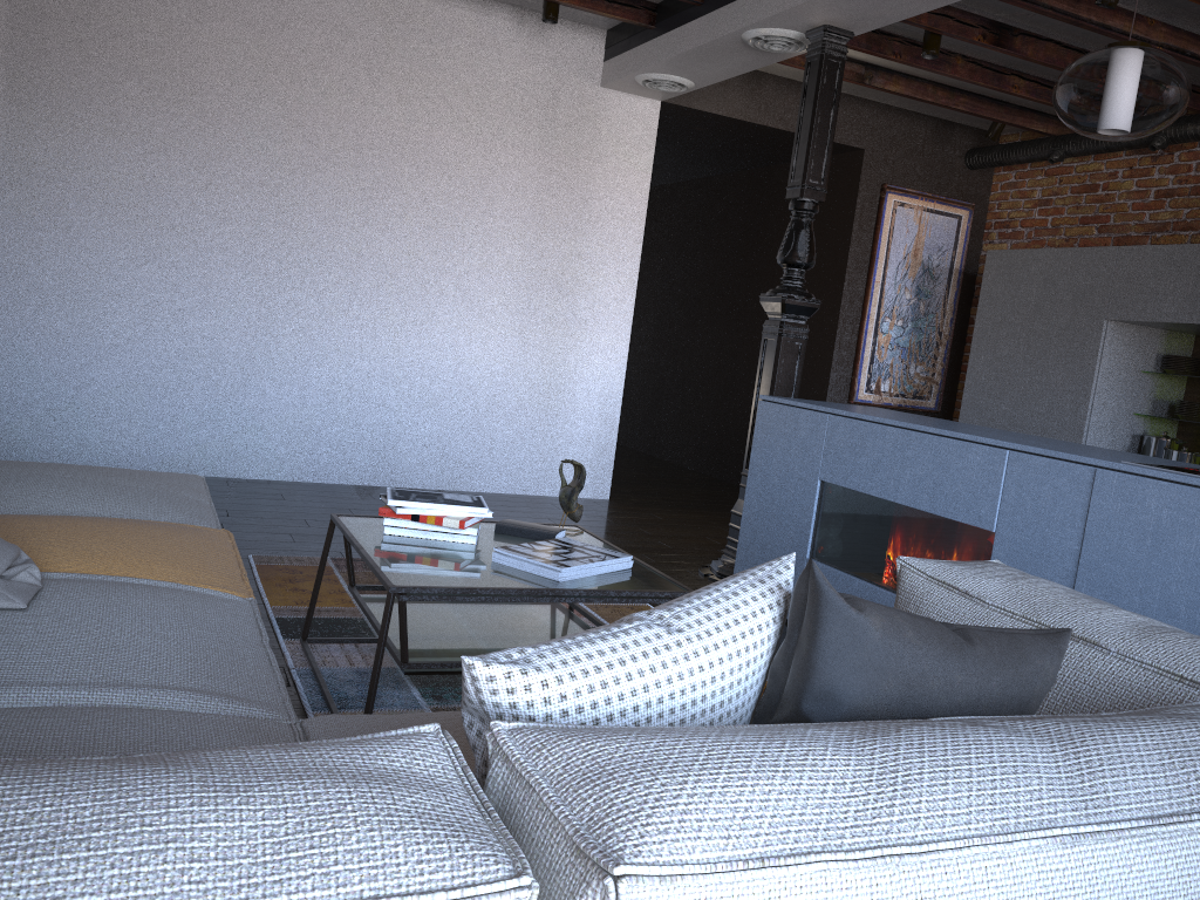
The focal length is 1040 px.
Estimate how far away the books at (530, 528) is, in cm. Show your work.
Edges: (494, 526), (563, 534)
Actual size ≈ 20.0 cm
Size in pixels = √((563 − 494)² + (534 − 526)²) = 69 px
Depth = focal length × actual size / size in pixels = 1040 × 20.0 / 69 = 301.4 cm
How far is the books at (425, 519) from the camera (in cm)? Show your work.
Edges: (379, 511), (477, 523)
Actual size ≈ 26.8 cm
Size in pixels = √((477 − 379)² + (523 − 511)²) = 99 px
Depth = focal length × actual size / size in pixels = 1040 × 26.8 / 99 = 281.5 cm
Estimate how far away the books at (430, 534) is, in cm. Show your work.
Edges: (383, 533), (477, 536)
Actual size ≈ 25.7 cm
Size in pixels = √((477 − 383)² + (536 − 533)²) = 94 px
Depth = focal length × actual size / size in pixels = 1040 × 25.7 / 94 = 284.3 cm
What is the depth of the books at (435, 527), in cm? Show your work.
Edges: (384, 525), (477, 528)
Actual size ≈ 25.5 cm
Size in pixels = √((477 − 384)² + (528 − 525)²) = 93 px
Depth = focal length × actual size / size in pixels = 1040 × 25.5 / 93 = 285.2 cm
